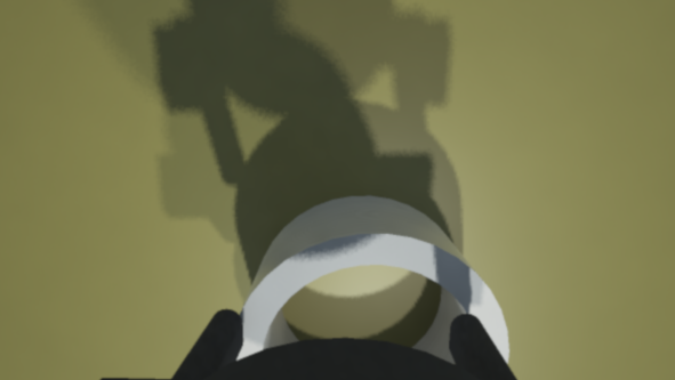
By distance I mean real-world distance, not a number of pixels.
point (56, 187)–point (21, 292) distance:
5.5 centimetres
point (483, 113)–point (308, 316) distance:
12.1 centimetres
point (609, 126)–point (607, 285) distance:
7.6 centimetres
